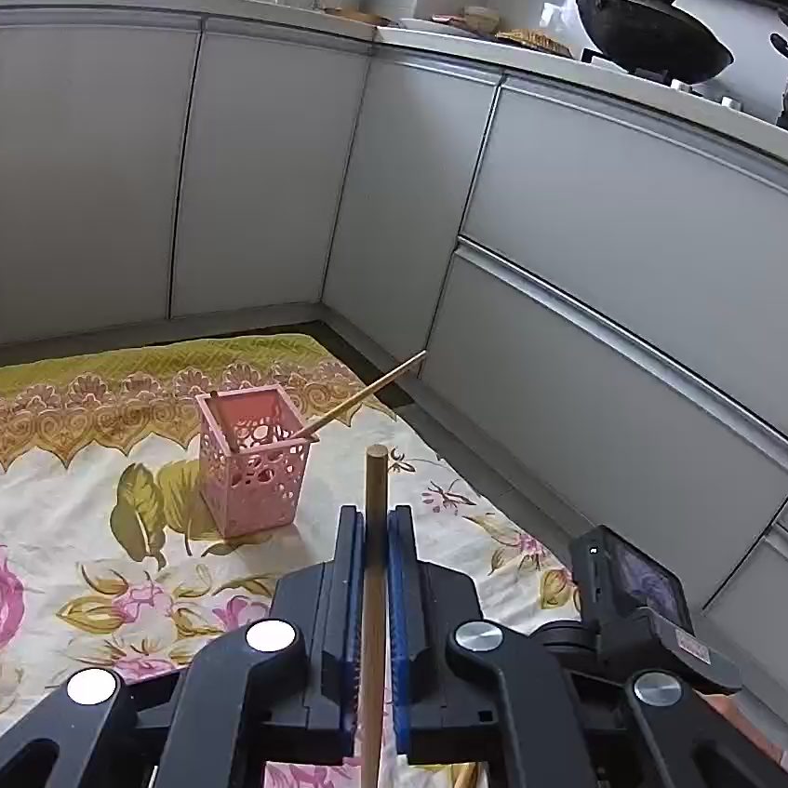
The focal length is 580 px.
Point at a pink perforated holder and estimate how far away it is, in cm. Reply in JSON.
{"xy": [252, 466], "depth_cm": 43.3}
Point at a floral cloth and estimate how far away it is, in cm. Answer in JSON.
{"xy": [25, 529], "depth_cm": 40.1}
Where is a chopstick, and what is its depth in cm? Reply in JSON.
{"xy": [464, 785], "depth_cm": 31.4}
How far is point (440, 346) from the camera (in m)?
1.161
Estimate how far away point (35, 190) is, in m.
0.875
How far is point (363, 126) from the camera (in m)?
1.216
